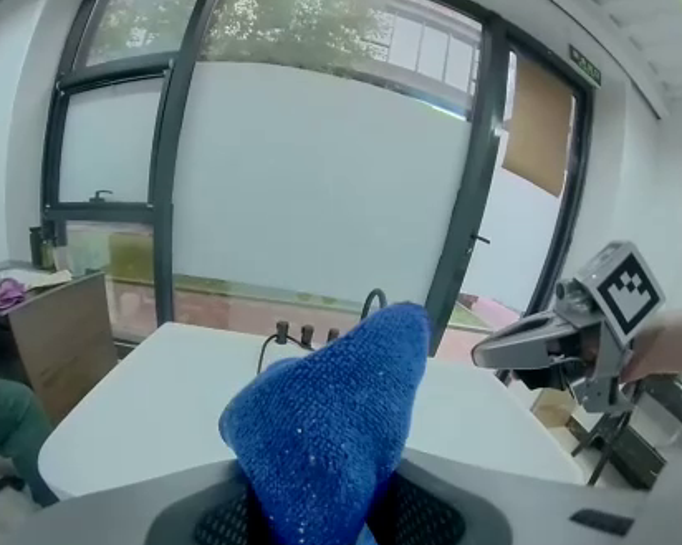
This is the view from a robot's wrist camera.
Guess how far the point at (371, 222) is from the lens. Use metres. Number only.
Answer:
1.385
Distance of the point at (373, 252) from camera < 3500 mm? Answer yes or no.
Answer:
yes
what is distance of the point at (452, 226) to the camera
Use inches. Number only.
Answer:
56.8
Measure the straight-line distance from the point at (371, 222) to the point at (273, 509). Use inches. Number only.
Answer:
54.7
